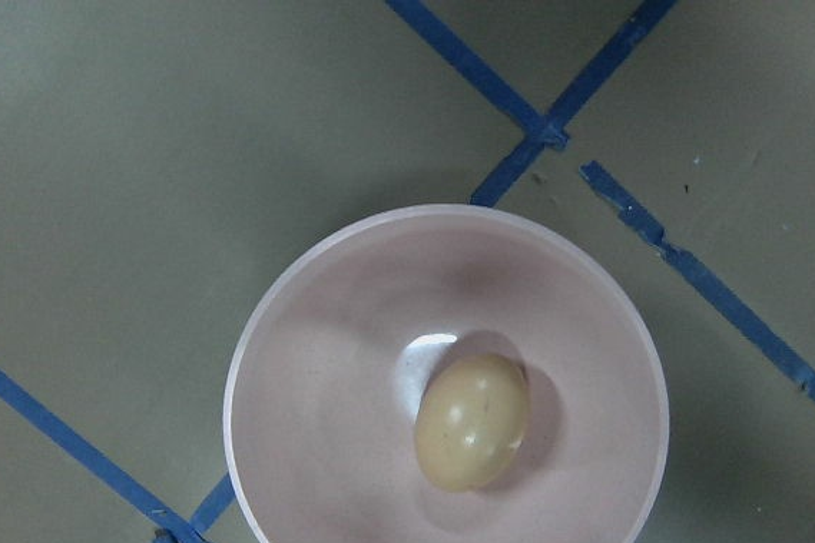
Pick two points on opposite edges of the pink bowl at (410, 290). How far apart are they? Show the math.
Physical size ≈ 14.9 cm
Edge pixels: (224, 421), (668, 421)
Size in pixels = 668 - 224 = 444 px
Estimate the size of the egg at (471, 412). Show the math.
Physical size ≈ 5.1 cm
Edge pixels: (471, 356), (471, 489)
Size in pixels = 489 - 356 = 133 px
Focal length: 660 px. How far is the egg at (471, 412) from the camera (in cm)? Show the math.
Depth = focal length × physical size / size in pixels = 660 × 5.1 / 133 = 25.3 cm
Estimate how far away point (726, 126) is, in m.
0.270
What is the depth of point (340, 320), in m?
0.261
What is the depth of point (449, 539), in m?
0.274
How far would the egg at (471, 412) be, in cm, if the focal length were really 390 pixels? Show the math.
Depth = focal length × physical size / size in pixels = 390 × 5.1 / 133 = 15.0 cm
